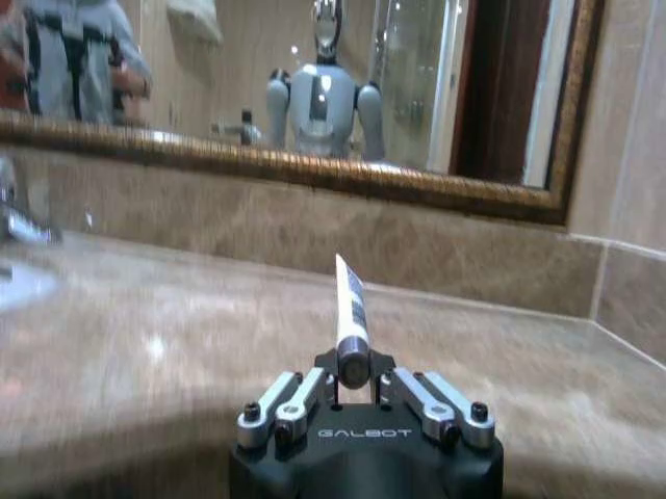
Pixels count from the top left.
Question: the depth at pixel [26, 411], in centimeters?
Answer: 25.7 cm

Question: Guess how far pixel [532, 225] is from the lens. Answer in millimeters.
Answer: 648 mm

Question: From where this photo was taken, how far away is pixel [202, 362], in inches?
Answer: 13.9 in

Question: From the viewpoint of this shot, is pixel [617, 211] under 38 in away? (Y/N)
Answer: Y

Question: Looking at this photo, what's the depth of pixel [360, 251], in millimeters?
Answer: 670 mm

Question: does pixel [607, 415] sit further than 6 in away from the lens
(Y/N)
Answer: Y

